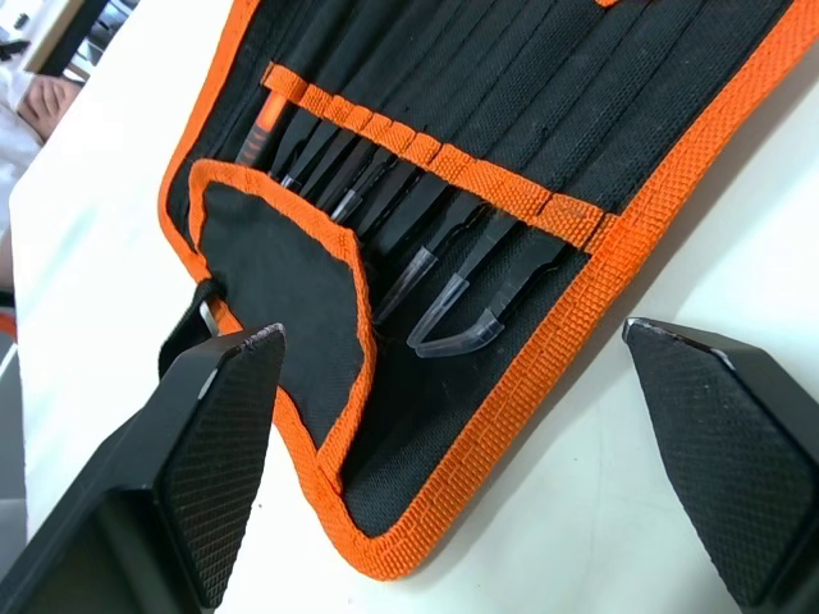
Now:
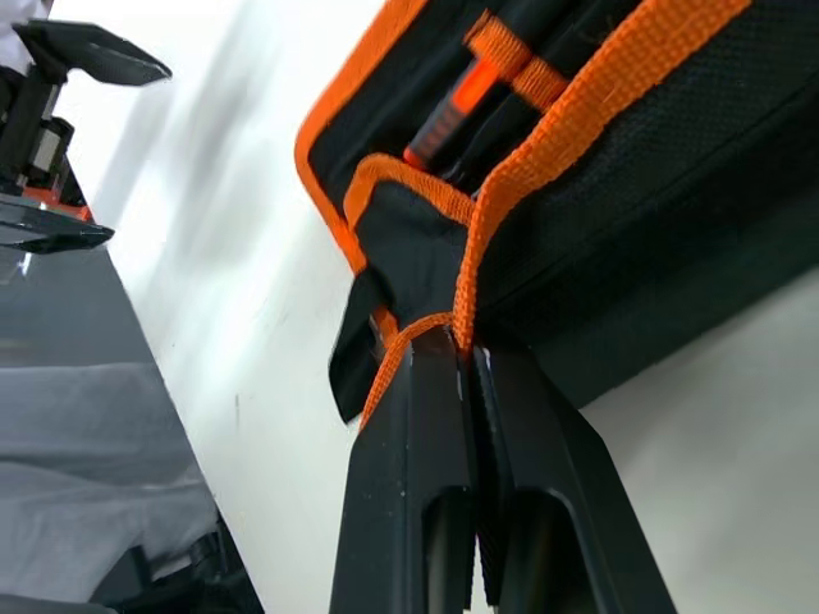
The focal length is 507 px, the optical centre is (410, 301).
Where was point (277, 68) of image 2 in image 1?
hidden
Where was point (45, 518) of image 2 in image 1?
out of view
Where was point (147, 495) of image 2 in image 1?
out of view
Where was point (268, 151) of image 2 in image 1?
hidden
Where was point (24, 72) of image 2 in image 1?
out of view
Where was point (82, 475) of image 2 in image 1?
out of view
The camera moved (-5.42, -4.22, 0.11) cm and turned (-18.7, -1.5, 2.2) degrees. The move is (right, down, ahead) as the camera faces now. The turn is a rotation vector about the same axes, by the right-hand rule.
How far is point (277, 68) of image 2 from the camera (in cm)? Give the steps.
In image 1: hidden, so can't triangulate
Depth ~ 26.3 cm
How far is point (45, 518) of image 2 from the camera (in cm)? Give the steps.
In image 1: out of view, so can't triangulate
Depth ~ 69.8 cm
